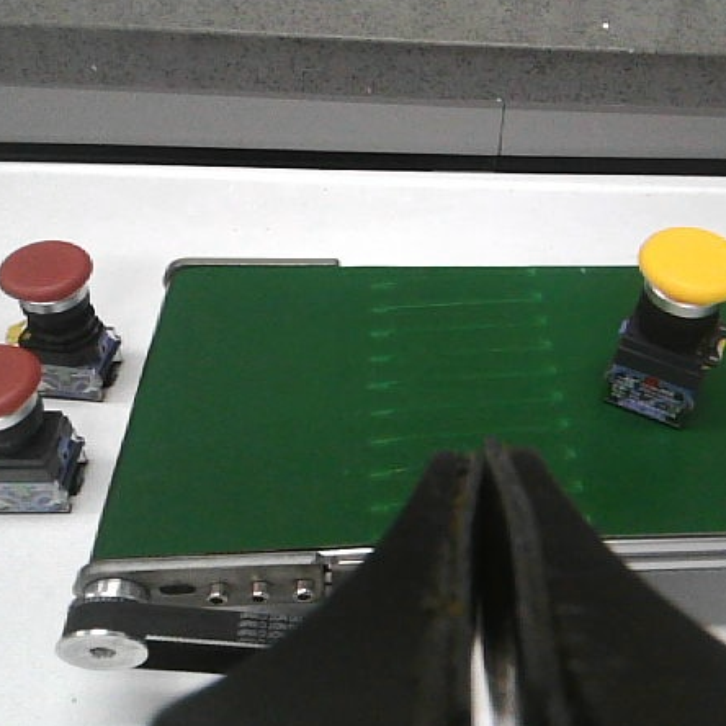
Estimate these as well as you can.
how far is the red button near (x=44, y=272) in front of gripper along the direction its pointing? around 24.8 centimeters
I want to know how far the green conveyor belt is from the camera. around 33.1 centimeters
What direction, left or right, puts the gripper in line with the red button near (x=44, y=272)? left
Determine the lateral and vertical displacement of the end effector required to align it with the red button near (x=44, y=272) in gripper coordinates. 18.7 centimeters left, then 3.3 centimeters down
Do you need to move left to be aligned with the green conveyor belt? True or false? true
